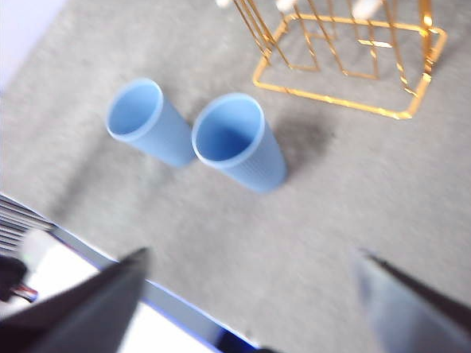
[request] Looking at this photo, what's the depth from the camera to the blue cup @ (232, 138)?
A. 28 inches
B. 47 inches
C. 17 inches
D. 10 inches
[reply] C. 17 inches
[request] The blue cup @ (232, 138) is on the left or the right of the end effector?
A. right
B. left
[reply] B. left
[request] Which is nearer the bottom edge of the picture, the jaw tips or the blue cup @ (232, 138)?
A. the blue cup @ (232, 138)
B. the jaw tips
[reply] B. the jaw tips
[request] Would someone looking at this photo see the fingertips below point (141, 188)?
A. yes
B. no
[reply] A. yes
